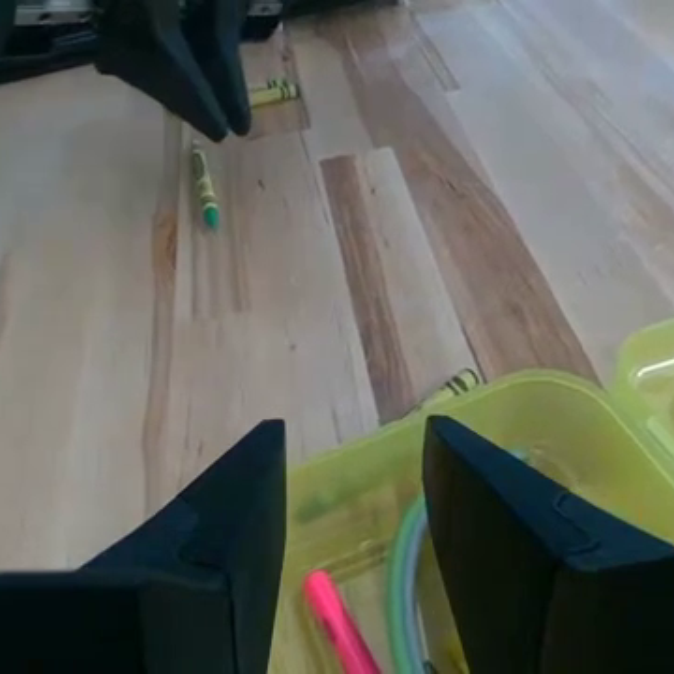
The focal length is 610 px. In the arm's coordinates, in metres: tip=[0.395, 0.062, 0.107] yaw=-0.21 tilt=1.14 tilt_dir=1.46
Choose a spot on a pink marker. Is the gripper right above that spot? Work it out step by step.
Pink marker: pixel (322, 592)
Spot straight below the gripper: (404, 637)
Offset right in the image ≈ -0.023 m
Offset up in the image ≈ 0.013 m
Image right, in the arm's axes = (cos(yaw), sin(yaw)) = (cos(-0.21), sin(-0.21)) = (0.978, -0.208)
Image up, in the arm's axes = (-sin(yaw), cos(yaw)) = (0.208, 0.978)
Move = offset right × image right + offset up × image up = -0.023 × (0.978, -0.208) + 0.013 × (0.208, 0.978) = (-0.020, 0.017) m
New position = tip + move = (0.395, 0.062) + (-0.020, 0.017) = (0.375, 0.079) m
Distance to move = √((-0.020)² + 0.017²) = 0.026 m
Lined up (within 0.02 m)? 0.026 ≥ 0.02, so no
